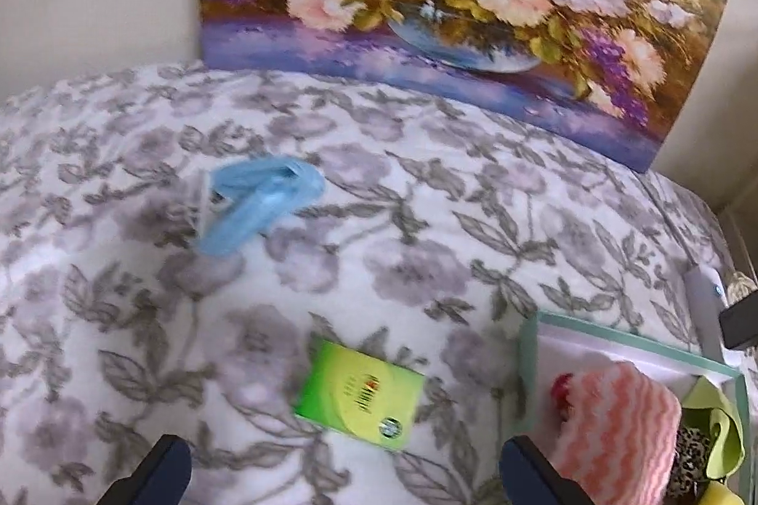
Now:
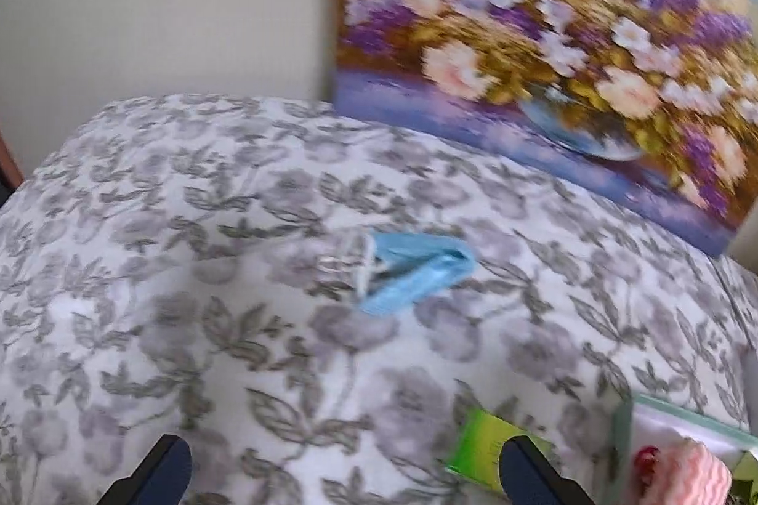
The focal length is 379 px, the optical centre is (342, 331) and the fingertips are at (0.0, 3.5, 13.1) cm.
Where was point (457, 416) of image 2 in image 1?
[312, 354]
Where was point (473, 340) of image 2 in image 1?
[330, 268]
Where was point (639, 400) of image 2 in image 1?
[552, 321]
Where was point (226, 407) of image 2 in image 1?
[82, 373]
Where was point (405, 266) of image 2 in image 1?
[241, 198]
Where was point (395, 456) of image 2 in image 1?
[242, 405]
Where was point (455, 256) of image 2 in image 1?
[286, 175]
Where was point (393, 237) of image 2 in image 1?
[232, 170]
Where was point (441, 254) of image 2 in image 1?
[271, 176]
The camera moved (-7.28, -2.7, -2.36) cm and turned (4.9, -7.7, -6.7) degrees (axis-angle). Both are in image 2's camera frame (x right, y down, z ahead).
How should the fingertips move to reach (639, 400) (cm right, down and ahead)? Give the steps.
In image 1: (552, 321)
Lens distortion: too large to triangulate
Estimated depth ~ 23.1 cm
Right of the camera ~ 23.8 cm
Down from the camera ~ 5.5 cm
From the fingertips = (right, down, depth) - fingertips = (23.8, 5.5, 23.1) - (0.0, 3.5, 13.1) = (23.8, 2.0, 10.0) cm
Between the fingers? no
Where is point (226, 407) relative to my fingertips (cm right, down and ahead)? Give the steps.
In image 1: (82, 373)
Lens distortion: too large to triangulate
Estimated depth ~ 26.8 cm
Right of the camera ~ -8.6 cm
Down from the camera ~ 5.6 cm
From the fingertips = (right, down, depth) - fingertips = (-8.6, 5.6, 26.8) - (0.0, 3.5, 13.1) = (-8.6, 2.1, 13.7) cm
Between the fingers? no
